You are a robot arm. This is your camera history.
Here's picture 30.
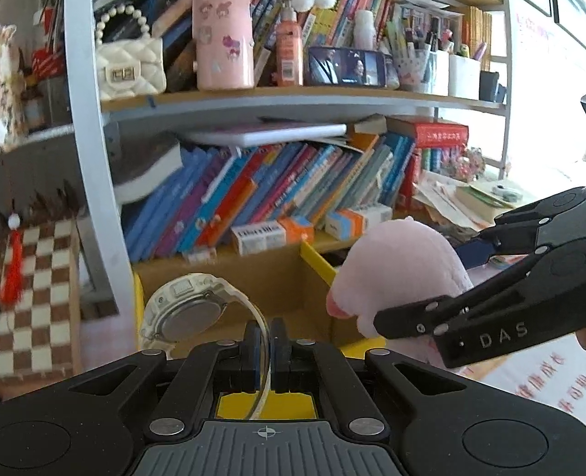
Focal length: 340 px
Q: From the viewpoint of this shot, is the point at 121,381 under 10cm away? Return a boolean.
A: True
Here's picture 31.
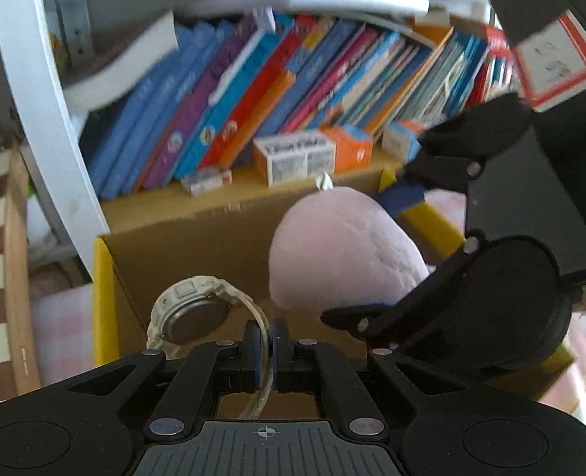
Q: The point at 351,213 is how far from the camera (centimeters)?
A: Its depth is about 18.1cm.
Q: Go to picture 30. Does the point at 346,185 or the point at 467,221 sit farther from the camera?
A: The point at 346,185 lies farther out.
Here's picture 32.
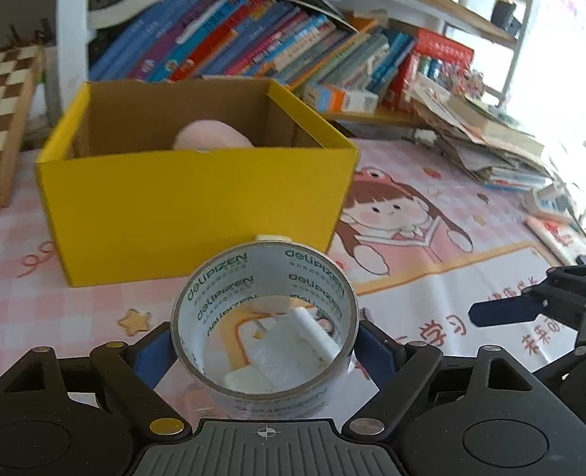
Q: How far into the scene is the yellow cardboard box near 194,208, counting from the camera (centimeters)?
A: Maybe 23.4cm.
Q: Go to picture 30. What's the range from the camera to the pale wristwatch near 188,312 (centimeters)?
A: The camera is 14.7cm from the pale wristwatch near 188,312.
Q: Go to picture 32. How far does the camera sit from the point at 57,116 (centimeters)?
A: Its depth is about 44.5cm.
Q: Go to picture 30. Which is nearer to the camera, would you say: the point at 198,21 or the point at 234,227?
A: Looks like the point at 198,21.
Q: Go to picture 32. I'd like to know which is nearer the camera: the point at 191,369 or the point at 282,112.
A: The point at 191,369 sits closer.
